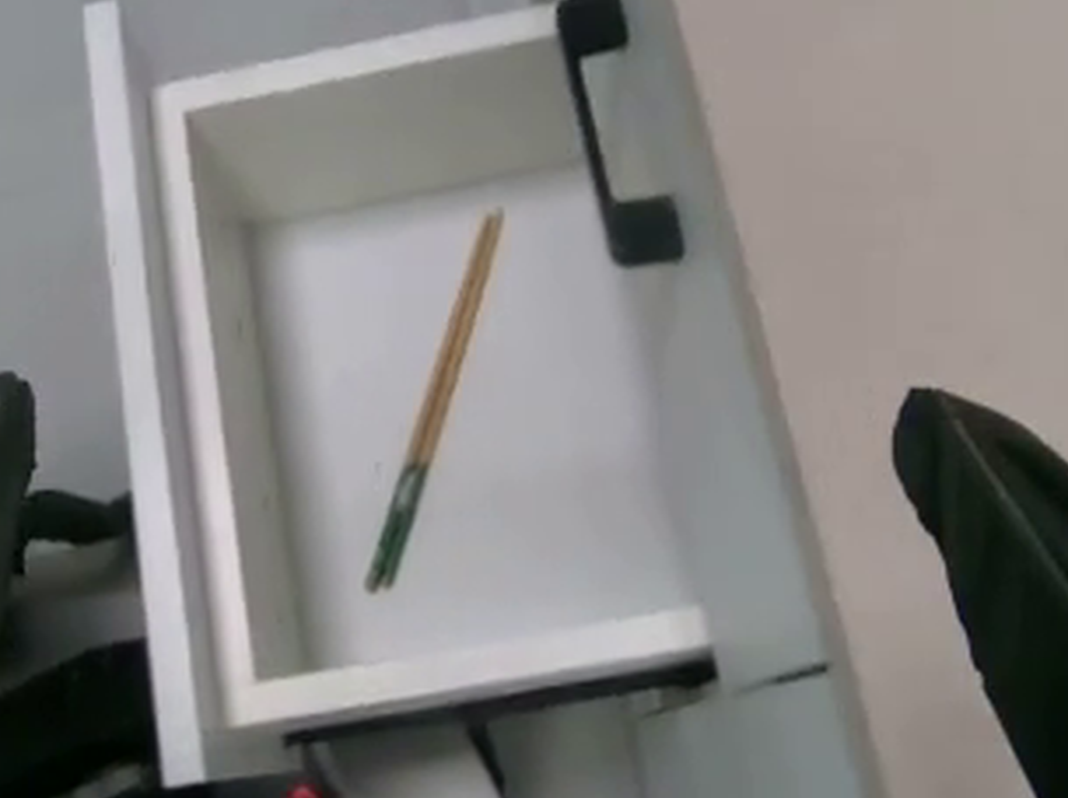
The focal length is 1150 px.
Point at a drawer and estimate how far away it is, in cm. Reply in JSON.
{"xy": [309, 173], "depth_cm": 66.4}
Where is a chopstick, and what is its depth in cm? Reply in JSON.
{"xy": [488, 232], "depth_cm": 70.1}
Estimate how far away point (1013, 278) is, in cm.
24.2
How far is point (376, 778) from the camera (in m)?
0.765
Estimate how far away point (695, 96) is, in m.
0.257
